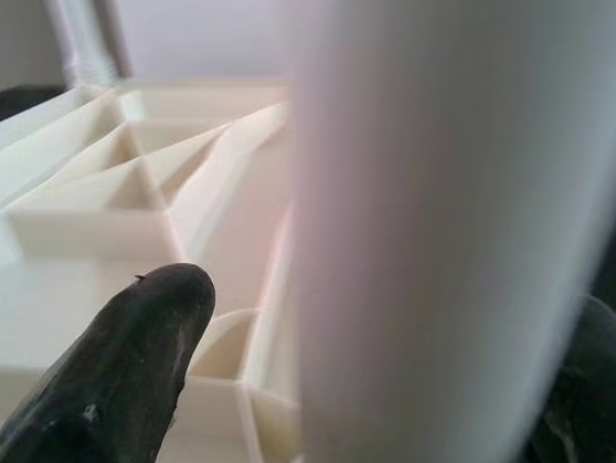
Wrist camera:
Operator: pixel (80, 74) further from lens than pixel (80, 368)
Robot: Yep.
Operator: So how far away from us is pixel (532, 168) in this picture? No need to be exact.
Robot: 6 cm.
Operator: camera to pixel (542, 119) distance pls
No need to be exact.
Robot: 6 cm.
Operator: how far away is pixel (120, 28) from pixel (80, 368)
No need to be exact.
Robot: 56 cm.
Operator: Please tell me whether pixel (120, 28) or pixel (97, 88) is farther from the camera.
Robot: Pixel (120, 28).
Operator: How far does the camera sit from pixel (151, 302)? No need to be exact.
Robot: 7 cm.
